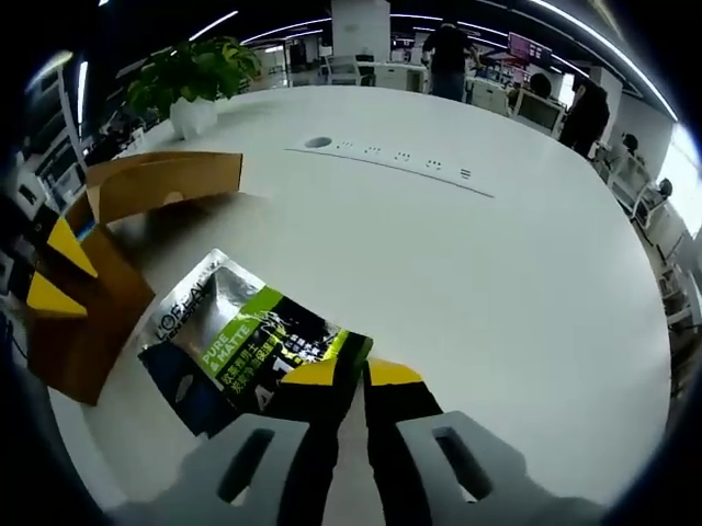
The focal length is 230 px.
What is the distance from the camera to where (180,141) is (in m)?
0.457

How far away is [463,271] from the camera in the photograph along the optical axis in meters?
0.161

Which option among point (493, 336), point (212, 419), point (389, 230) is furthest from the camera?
point (389, 230)

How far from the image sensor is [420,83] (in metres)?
2.291

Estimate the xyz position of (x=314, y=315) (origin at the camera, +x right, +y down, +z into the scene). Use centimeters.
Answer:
(-2.3, 3.5, 14.1)

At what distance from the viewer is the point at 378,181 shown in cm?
23.8

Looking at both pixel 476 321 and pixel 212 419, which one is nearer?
pixel 212 419

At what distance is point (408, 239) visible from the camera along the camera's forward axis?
18.2 centimetres

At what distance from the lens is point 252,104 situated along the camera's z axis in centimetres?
61.1

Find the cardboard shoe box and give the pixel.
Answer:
(121, 279)

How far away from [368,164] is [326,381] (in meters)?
0.245

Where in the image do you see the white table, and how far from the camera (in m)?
[461,263], 0.165 m

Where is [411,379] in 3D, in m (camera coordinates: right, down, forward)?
(0.023, 0.047, 0.079)

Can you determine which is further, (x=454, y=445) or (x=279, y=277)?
(x=279, y=277)

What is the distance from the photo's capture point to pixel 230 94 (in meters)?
0.448

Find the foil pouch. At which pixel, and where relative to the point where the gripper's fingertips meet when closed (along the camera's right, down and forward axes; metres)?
(247, 340), offset (-0.077, -0.004, 0.002)

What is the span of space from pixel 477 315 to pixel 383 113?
0.447 metres

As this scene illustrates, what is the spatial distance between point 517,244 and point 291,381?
21.2 centimetres

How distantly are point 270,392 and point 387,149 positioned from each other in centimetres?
30.6

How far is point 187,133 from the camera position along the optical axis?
44.3 cm
